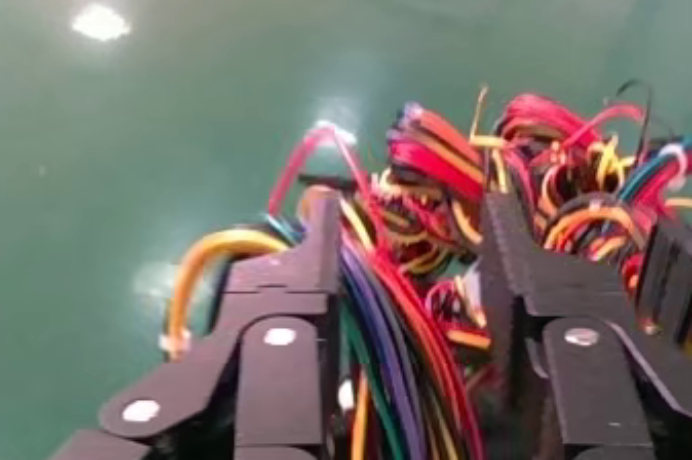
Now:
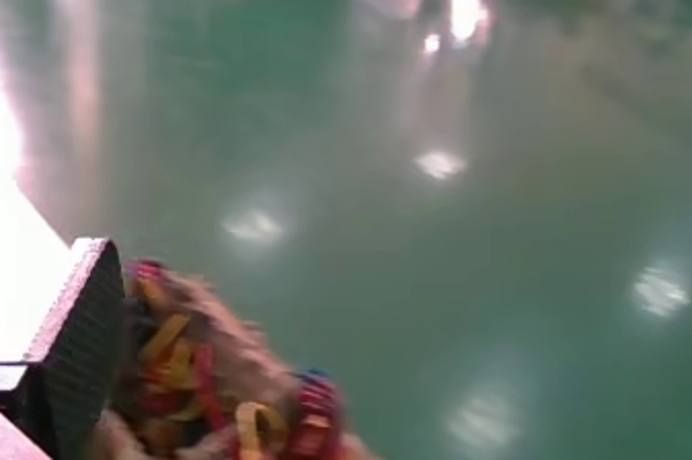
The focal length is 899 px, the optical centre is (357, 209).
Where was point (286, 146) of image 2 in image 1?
out of view
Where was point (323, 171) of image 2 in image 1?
out of view
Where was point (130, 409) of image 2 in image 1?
out of view
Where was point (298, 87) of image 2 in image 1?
out of view
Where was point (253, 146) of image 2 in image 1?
out of view
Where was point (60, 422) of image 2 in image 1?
on the gripper
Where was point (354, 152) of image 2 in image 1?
out of view
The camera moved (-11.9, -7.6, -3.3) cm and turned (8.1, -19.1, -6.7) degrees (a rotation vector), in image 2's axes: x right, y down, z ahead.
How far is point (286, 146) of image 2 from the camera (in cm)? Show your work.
Match in image 1: out of view, so can't triangulate
Depth: about 236.0 cm
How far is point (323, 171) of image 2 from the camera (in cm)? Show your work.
Match in image 1: out of view, so can't triangulate
Depth: about 228.3 cm
